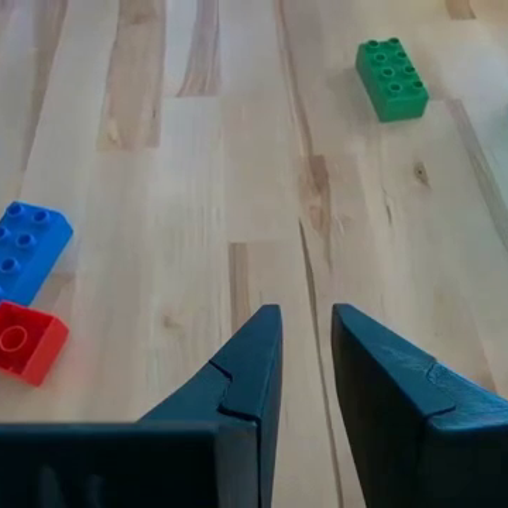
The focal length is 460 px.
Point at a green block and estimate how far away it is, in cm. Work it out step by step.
Position in the image: (392, 76)
Opposite edges: (367, 91), (415, 70)
Size in pixels = √((415 - 367)² + (91 - 70)²) = 52 px
Real size ≈ 3.5 cm
Depth = focal length × real size / size in pixels = 460 × 3.5 / 52 = 31.0 cm
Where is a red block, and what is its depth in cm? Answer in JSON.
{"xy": [19, 343], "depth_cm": 22.2}
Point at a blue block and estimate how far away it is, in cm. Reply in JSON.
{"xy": [10, 254], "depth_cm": 24.3}
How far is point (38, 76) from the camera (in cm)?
34.8
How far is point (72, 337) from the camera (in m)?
0.241
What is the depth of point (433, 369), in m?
0.074
